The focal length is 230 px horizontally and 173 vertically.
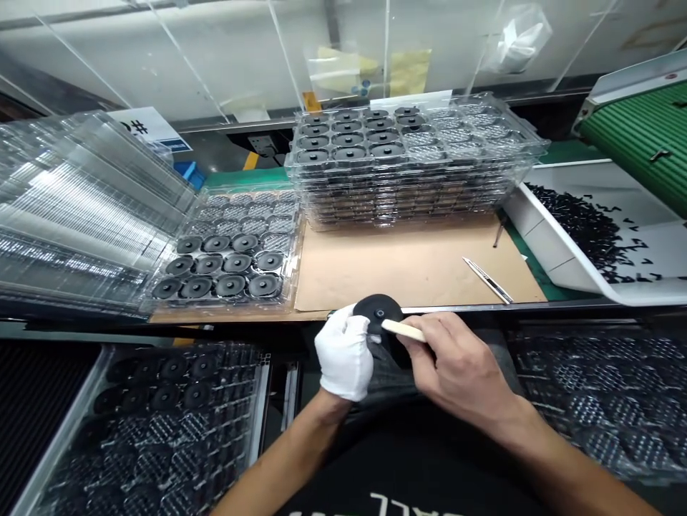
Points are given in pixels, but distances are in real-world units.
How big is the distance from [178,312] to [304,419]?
424 millimetres

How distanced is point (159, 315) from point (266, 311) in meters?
0.249

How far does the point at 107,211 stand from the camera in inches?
18.86

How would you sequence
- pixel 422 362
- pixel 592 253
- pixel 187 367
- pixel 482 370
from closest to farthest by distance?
pixel 482 370
pixel 422 362
pixel 592 253
pixel 187 367

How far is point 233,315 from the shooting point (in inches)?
20.17

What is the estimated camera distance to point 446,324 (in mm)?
233

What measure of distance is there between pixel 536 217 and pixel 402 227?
0.286 m

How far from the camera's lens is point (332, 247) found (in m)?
0.579

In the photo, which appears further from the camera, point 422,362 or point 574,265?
point 574,265

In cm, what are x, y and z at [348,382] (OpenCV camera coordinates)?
(0.6, 17.5, 24.3)

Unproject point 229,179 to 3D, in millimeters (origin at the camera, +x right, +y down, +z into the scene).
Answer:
(-416, -380, 858)

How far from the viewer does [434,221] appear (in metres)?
0.597

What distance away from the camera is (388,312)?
290 mm

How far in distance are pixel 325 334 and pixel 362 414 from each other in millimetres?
299

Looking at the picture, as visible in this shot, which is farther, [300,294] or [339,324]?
[300,294]

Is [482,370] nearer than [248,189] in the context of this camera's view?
Yes

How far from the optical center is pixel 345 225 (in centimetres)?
62.1

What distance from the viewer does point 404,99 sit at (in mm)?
557

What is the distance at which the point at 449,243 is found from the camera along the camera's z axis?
0.548 metres

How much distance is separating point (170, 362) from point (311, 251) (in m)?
0.499

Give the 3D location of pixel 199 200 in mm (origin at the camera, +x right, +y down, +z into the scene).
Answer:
(-421, -222, 693)

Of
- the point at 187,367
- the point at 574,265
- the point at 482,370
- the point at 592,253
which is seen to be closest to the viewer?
the point at 482,370

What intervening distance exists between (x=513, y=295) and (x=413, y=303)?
20.2cm
